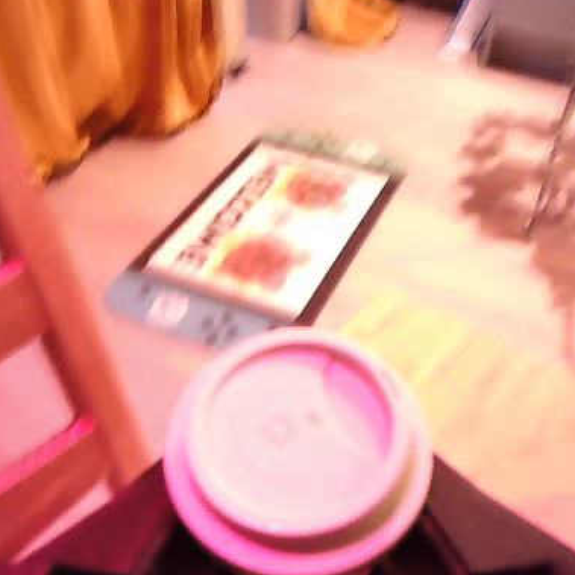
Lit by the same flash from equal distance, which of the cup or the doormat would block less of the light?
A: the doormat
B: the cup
B
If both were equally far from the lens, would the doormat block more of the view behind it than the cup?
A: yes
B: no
A
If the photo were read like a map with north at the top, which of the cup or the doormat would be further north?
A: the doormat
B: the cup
A
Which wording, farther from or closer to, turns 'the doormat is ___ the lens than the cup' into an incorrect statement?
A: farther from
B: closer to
B
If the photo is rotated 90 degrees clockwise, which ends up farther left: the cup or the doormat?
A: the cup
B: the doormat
A
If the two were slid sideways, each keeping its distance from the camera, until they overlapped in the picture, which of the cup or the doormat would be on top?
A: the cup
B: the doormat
A
